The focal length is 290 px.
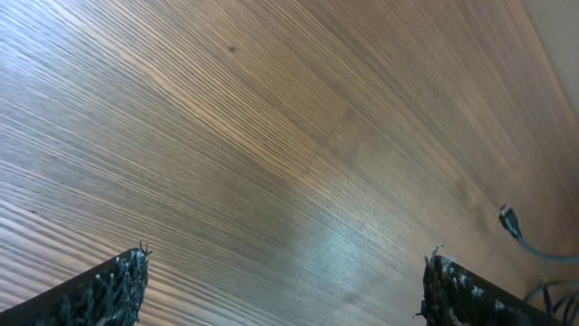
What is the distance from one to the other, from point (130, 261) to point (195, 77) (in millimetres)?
184

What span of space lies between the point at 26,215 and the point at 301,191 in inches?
8.62

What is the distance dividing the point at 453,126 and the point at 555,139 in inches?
10.59

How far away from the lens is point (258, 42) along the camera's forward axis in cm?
25.6

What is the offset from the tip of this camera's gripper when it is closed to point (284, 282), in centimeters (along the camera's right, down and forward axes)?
(-0.5, 9.0, 21.3)

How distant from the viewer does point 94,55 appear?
0.680 feet

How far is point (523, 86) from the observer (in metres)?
0.43

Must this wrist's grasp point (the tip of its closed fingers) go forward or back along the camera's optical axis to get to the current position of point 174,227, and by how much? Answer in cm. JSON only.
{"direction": "forward", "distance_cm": 15.5}

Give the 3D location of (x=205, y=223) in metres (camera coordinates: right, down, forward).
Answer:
(-0.076, 0.053, 0.262)

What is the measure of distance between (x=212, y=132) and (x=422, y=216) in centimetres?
28.9

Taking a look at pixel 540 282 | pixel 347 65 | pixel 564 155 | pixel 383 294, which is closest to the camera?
pixel 347 65

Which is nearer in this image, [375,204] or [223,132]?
[223,132]

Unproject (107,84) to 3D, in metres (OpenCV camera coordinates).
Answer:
(-0.134, -0.058, 0.213)

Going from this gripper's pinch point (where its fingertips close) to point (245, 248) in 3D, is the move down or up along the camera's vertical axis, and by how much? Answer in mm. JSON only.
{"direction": "down", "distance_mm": 48}

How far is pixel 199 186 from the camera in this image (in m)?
0.25

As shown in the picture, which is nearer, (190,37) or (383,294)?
(190,37)

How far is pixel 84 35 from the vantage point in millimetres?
203

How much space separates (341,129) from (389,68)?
0.295ft

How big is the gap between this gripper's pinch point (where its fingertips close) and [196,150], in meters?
0.18

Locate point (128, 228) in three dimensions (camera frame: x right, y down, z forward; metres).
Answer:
(-0.130, 0.052, 0.235)

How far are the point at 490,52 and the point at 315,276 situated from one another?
37.1 centimetres

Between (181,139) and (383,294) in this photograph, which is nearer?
(181,139)

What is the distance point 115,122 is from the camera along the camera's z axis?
219 millimetres

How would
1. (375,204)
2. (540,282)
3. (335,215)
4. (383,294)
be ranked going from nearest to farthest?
(335,215), (375,204), (383,294), (540,282)

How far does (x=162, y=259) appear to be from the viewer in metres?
0.25

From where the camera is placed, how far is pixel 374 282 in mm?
365

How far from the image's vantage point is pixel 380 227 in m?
0.35
